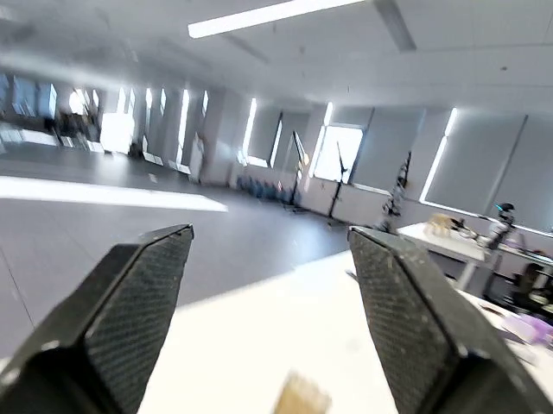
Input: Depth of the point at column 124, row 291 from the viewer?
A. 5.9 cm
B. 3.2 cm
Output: A
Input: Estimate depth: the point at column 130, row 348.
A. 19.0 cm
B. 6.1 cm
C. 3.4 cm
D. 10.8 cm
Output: B
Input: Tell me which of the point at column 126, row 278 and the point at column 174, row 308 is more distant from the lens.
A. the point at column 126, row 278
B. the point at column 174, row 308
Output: B
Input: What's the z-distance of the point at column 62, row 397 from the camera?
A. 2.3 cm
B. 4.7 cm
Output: B
